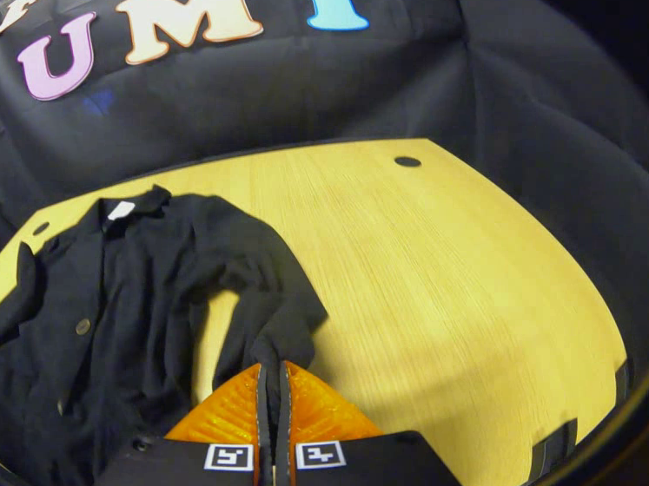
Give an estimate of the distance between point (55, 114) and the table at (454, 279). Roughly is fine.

About 97 centimetres.

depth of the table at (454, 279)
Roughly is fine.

Estimated at 28 centimetres.

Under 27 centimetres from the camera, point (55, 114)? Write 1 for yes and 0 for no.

0

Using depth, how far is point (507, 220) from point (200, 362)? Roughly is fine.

Just about 44 centimetres.

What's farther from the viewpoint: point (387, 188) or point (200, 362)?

Point (387, 188) is further away.

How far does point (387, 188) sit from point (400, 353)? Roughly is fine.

Somewhere around 29 centimetres.

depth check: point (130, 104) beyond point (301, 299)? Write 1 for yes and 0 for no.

1

